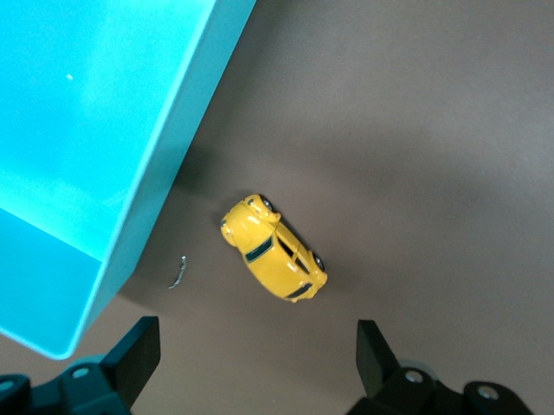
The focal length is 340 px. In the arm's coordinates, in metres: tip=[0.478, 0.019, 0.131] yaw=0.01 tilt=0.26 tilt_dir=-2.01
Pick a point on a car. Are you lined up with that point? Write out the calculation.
Car: pixel (274, 258)
Going straight down, the gripper lands at: (283, 240)
Offset right in the image ~ -0.006 m
Offset up in the image ~ -0.012 m
Image right, in the arm's axes = (cos(yaw), sin(yaw)) = (cos(0.01), sin(0.01)) = (1.000, 0.010)
Image up, in the arm's axes = (-sin(yaw), cos(yaw)) = (-0.010, 1.000)
Move = offset right * image right + offset up * image up = -0.006 * (1.000, 0.010) + (-0.012) * (-0.010, 1.000) = (-0.006, -0.012) m
Target = tip + move = (0.478, 0.019) + (-0.006, -0.012) = (0.472, 0.007) m
Distance to move = sqrt((-0.006)**2 + (-0.012)**2) = 0.013 m
Lined up (within 0.02 m)? 0.013 < 0.02, so yes
